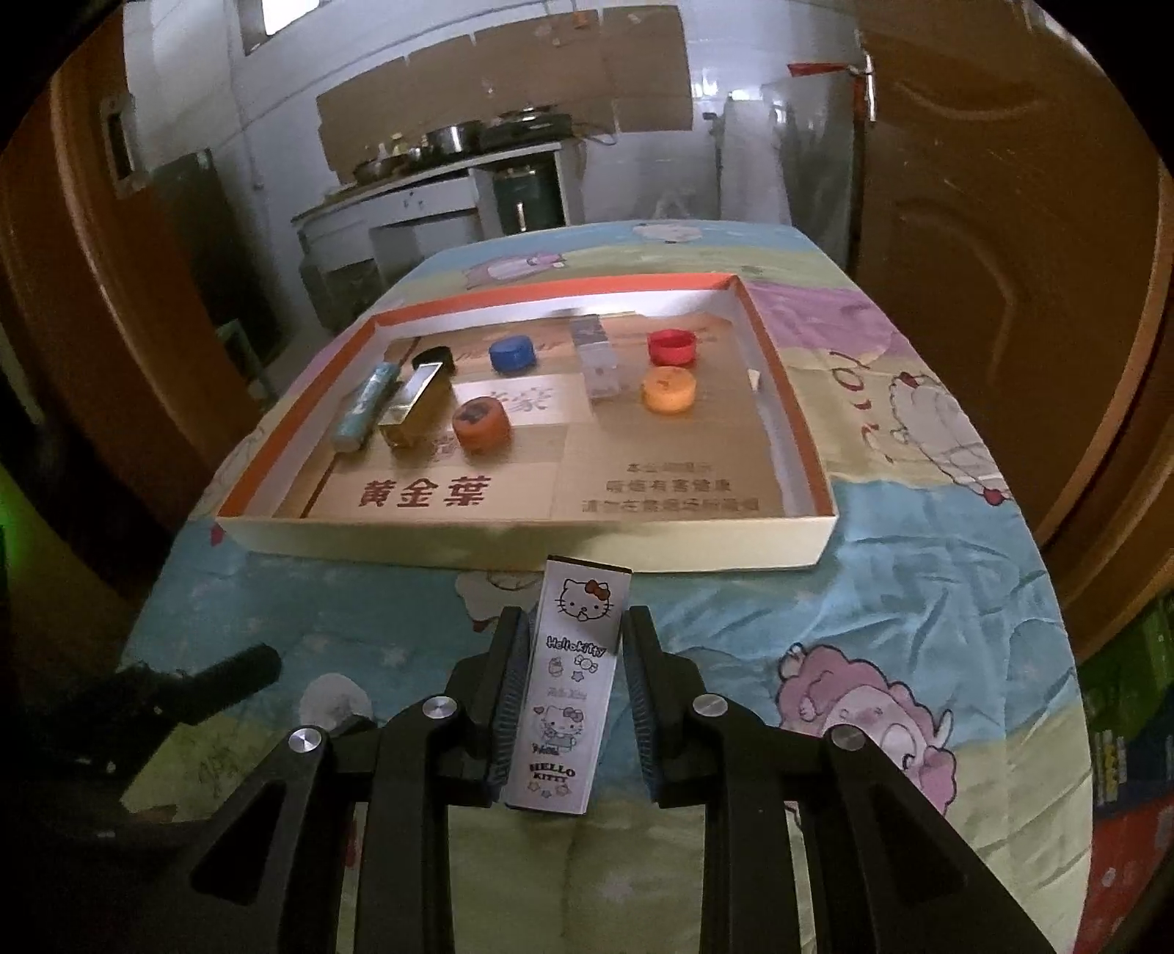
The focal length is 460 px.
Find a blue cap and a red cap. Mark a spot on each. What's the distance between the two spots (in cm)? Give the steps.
Blue cap: pixel (511, 350), depth ≈ 28.1 cm
Red cap: pixel (671, 347), depth ≈ 25.4 cm
Difference in the image plane ≈ 9.9 cm
Depth difference = 28.1 − 25.4 = 2.7 cm
Distance = √(difference in the image plane² + depth difference²) = √(9.9² + 2.7²) = 10.3 cm
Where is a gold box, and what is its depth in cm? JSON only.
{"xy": [414, 403], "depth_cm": 24.6}
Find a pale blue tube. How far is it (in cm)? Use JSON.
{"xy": [364, 409], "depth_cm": 26.5}
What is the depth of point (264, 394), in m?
1.38
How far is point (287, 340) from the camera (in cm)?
232.3
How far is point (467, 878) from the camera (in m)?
0.10
